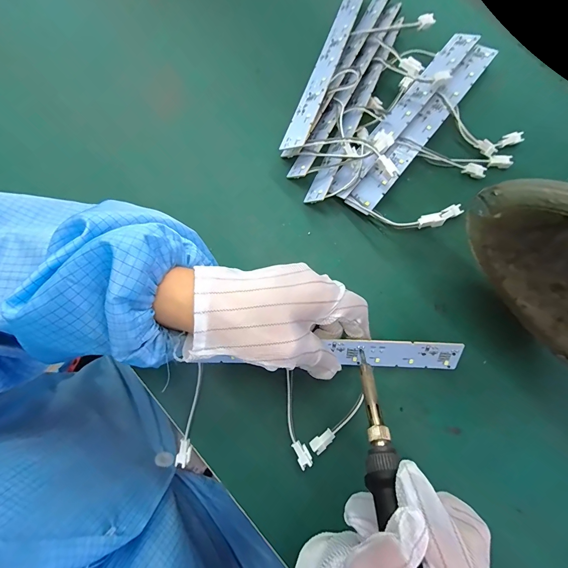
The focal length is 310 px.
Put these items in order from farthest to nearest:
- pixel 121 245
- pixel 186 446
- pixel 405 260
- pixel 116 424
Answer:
1. pixel 116 424
2. pixel 405 260
3. pixel 186 446
4. pixel 121 245

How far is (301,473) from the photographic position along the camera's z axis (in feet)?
0.762

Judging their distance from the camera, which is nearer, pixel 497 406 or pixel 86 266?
pixel 86 266

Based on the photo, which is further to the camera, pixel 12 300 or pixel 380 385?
pixel 380 385

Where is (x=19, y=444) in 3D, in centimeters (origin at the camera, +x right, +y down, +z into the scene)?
(-20.0, 12.1, 23.7)

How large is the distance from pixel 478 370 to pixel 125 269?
0.861 feet

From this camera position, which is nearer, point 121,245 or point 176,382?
point 121,245

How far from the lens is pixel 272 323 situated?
0.596ft

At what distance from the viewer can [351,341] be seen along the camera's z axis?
226 millimetres

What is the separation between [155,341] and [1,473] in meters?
0.135

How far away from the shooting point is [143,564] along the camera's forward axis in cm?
22.8

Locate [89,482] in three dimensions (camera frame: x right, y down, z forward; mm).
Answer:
(-151, 153, 243)

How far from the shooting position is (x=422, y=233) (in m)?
0.268

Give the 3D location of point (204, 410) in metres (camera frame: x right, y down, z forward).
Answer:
(-0.064, 0.102, 0.251)

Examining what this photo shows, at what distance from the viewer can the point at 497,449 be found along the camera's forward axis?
0.240 meters

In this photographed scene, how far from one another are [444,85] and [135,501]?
0.444 metres

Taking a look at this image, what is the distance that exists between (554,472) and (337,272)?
8.58 inches

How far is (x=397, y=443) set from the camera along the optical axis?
9.37 inches

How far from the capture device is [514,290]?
9.45 inches

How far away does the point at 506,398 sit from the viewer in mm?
246

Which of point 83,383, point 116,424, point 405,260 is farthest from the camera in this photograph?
point 83,383

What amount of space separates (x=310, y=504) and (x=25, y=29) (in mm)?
543

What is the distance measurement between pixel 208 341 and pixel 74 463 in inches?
7.24
